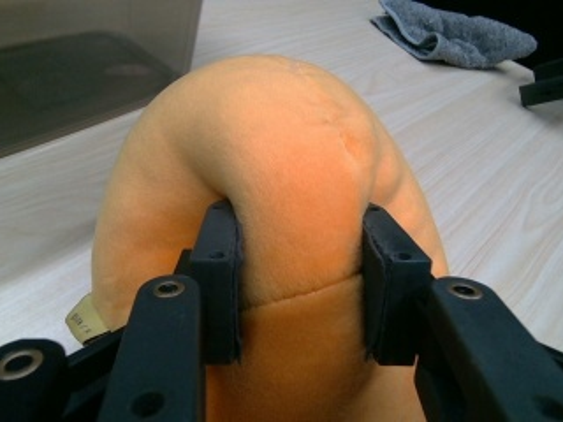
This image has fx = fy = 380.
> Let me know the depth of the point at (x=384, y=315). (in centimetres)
Somewhere near 7.9 centimetres.
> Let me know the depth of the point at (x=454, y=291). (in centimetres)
Somewhere near 7.3 centimetres.
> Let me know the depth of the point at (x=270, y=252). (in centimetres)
Somewhere near 8.7 centimetres.
